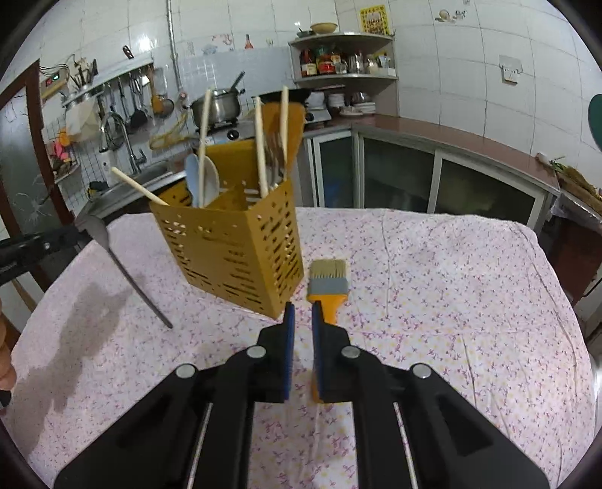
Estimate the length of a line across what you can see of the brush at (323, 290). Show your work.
Actual size ≈ 4.4 cm
Endpoints: (308, 289), (348, 292)
Size in the image = √((348 − 308)² + (292 − 289)²) = 40 px
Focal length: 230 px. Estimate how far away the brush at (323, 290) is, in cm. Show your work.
Distance from the camera = focal length × actual size ÷ size in the image = 230 × 4.4 ÷ 40 = 25.3 cm
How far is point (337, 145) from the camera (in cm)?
117.0
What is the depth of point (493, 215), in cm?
73.0
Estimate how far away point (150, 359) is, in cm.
20.0
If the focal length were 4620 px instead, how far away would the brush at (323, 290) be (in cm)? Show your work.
Distance from the camera = focal length × actual size ÷ size in the image = 4620 × 4.4 ÷ 40 = 508.2 cm
